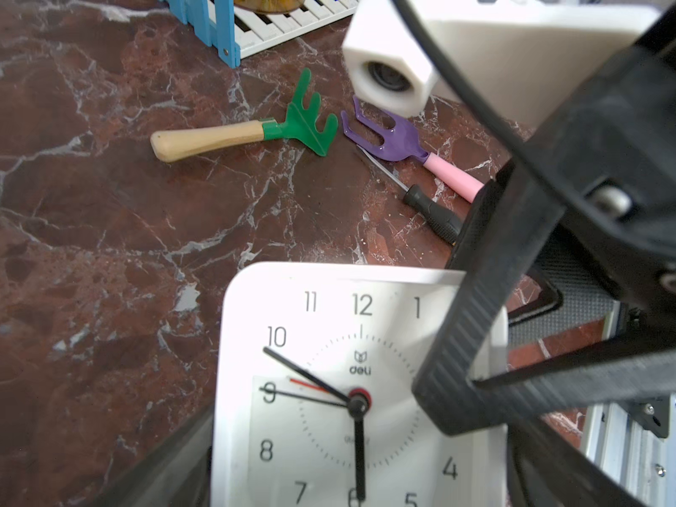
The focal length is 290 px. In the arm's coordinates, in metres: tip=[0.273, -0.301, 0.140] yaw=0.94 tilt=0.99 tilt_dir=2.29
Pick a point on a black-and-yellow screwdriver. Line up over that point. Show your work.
Black-and-yellow screwdriver: pixel (443, 220)
Spot straight below the gripper: (362, 412)
Gap right in the picture: about 0.126 m
Gap up in the picture: about 0.166 m
Picture right, in the arm's axes = (cos(yaw), sin(yaw)) = (cos(0.94), sin(0.94)) = (0.590, 0.808)
Picture up, in the arm's axes = (-sin(yaw), cos(yaw)) = (-0.808, 0.590)
Move = gap right * picture right + gap up * picture up = 0.126 * (0.590, 0.808) + 0.166 * (-0.808, 0.590) = (-0.060, 0.200) m
Goal = tip + move = (0.273, -0.301) + (-0.060, 0.200) = (0.213, -0.101) m
Distance to move = sqrt((-0.060)^2 + 0.200^2) = 0.209 m
Lined up before the move (within 0.02 m)? 0.209 >= 0.02, so no
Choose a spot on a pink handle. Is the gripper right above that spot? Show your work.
Pink handle: pixel (463, 183)
Spot straight below the gripper: (362, 412)
Gap right in the picture: about 0.162 m
Gap up in the picture: about 0.222 m
Picture right, in the arm's axes = (cos(yaw), sin(yaw)) = (cos(0.94), sin(0.94)) = (0.590, 0.808)
Picture up, in the arm's axes = (-sin(yaw), cos(yaw)) = (-0.808, 0.590)
Move = gap right * picture right + gap up * picture up = 0.162 * (0.590, 0.808) + 0.222 * (-0.808, 0.590) = (-0.084, 0.262) m
Goal = tip + move = (0.273, -0.301) + (-0.084, 0.262) = (0.189, -0.039) m
Distance to move = sqrt((-0.084)^2 + 0.262^2) = 0.275 m
Lined up (within 0.02 m)? 0.275 >= 0.02, so no
